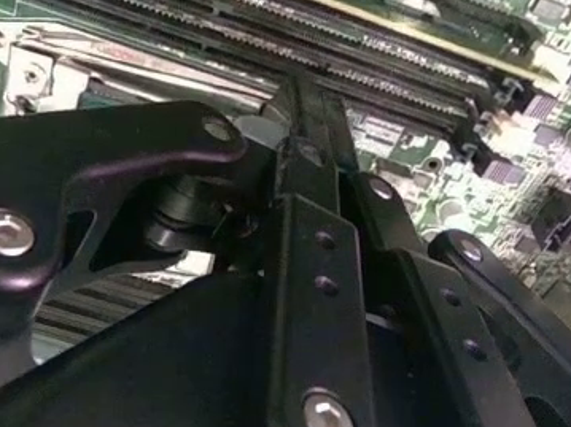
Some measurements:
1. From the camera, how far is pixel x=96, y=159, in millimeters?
88
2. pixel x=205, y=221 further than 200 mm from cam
No
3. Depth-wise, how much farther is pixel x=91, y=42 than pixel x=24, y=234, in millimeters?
91
